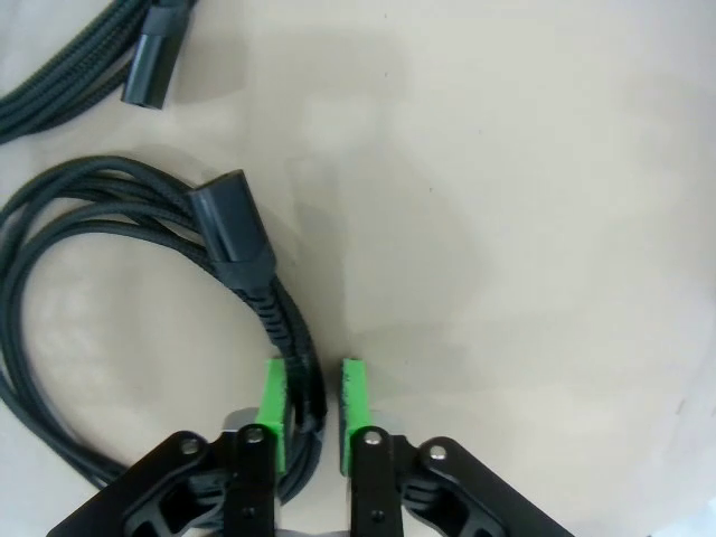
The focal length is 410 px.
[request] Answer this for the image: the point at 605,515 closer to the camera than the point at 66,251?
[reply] No.
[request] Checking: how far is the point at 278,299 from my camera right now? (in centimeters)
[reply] Approx. 13.2 cm.
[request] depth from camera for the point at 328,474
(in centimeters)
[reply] Approx. 17.6 cm.
